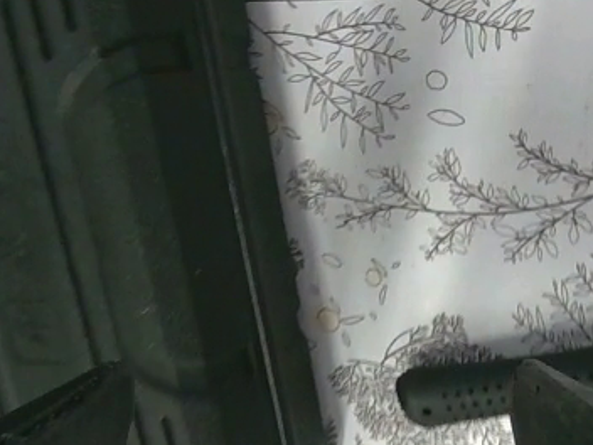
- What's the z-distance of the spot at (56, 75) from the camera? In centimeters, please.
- Looks like 18.7 cm.
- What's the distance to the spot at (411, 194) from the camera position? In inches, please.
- Its depth is about 8.3 in.
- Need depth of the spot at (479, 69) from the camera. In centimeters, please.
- It's about 19.3 cm away.
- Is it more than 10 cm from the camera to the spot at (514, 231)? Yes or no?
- yes
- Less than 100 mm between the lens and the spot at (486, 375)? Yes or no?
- no
